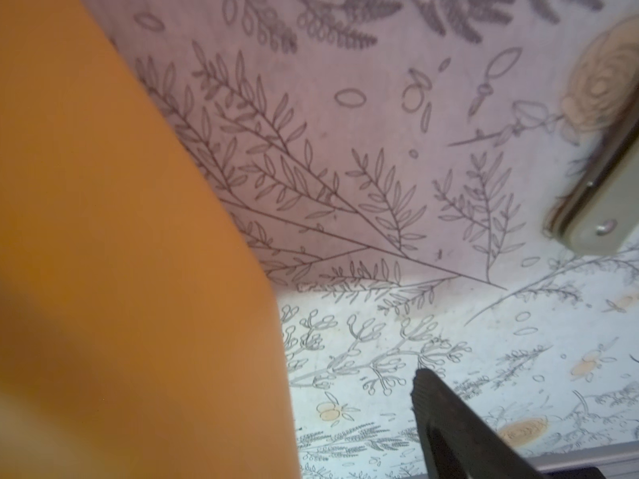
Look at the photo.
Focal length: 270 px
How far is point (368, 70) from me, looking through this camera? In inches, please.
About 2.4 in
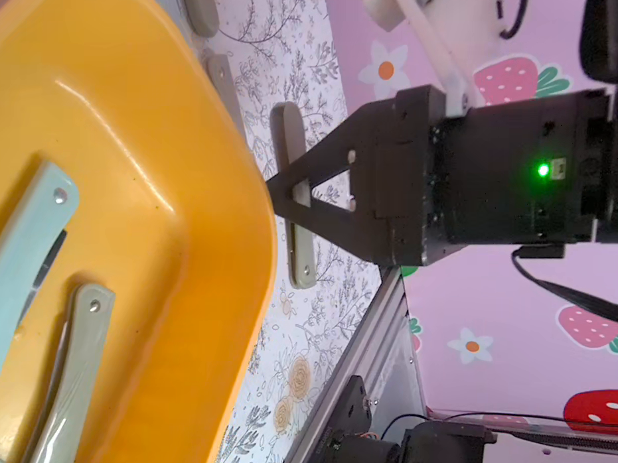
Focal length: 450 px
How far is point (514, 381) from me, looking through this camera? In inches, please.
About 26.4 in
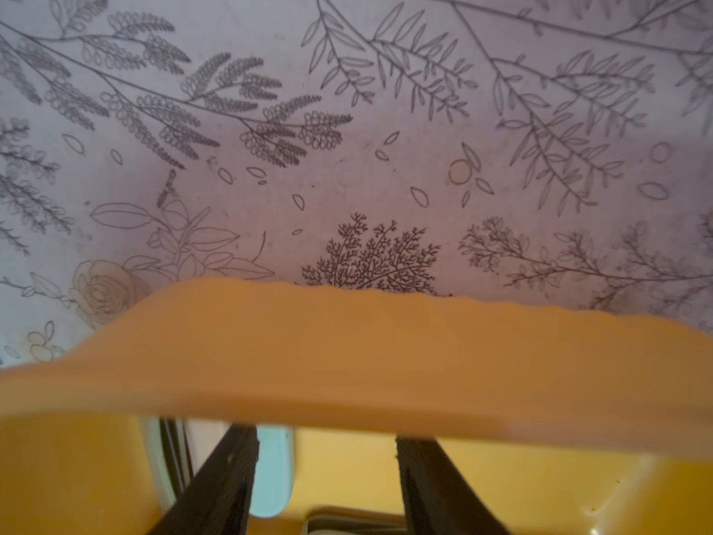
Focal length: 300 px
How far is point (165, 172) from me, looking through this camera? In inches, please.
About 3.7 in
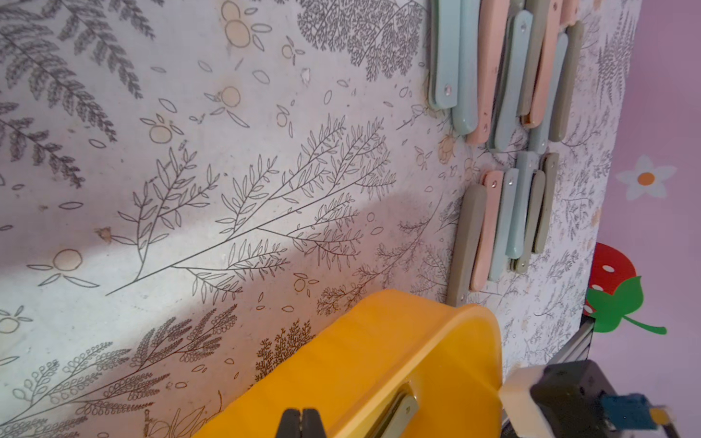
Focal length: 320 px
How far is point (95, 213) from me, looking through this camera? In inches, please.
About 4.3 in
